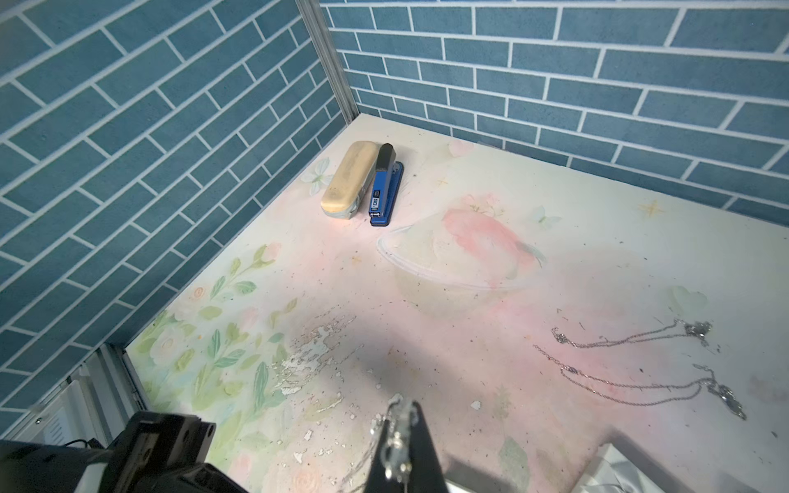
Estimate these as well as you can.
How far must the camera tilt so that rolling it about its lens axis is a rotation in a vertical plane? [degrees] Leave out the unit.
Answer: 53
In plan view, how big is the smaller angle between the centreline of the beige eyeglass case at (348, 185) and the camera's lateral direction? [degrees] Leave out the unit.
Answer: 66
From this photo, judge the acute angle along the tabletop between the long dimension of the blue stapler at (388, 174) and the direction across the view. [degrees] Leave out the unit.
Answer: 77
